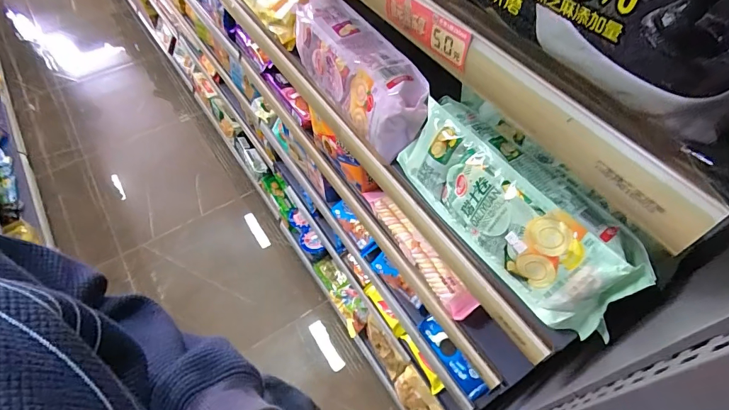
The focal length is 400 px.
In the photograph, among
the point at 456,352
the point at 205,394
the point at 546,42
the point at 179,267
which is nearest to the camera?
the point at 546,42

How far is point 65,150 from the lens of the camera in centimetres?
179.4

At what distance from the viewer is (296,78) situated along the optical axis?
2.190 ft

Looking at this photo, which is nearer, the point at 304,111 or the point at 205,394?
the point at 205,394

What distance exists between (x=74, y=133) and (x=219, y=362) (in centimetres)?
199.7

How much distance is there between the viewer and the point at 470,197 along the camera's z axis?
1.360 ft

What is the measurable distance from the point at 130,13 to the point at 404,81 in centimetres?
232.8

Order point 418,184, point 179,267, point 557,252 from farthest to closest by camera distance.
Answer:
point 179,267 > point 418,184 > point 557,252

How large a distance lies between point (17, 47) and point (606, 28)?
2.70 metres

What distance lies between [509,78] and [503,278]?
0.23 meters

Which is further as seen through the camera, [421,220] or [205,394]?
[421,220]

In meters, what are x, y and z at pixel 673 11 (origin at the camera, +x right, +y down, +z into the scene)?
(0.128, -0.080, 0.157)

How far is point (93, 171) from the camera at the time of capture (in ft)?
5.85

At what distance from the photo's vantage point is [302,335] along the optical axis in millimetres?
1339

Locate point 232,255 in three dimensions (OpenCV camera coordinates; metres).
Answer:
(-0.493, 0.189, 1.522)

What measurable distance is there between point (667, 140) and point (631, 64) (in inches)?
1.82

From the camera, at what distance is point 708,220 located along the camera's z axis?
7.49 inches

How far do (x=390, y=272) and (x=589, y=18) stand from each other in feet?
2.17

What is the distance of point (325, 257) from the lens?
1.29 metres

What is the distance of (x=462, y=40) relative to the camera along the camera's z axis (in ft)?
0.92

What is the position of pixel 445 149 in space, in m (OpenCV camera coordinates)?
(0.088, -0.061, 0.430)

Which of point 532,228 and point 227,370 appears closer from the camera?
point 227,370

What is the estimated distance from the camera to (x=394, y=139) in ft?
1.64
